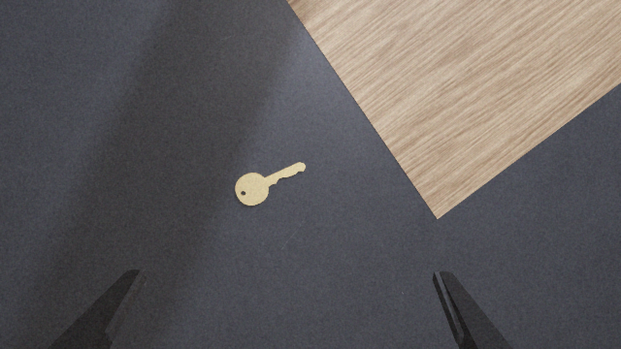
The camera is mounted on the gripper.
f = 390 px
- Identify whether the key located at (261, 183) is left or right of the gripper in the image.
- left
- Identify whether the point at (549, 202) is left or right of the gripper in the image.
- right
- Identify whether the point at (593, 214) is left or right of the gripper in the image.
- right
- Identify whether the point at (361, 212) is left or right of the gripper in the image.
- right
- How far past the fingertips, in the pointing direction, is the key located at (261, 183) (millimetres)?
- 154 mm
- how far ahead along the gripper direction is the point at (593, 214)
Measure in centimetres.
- 18.5 cm
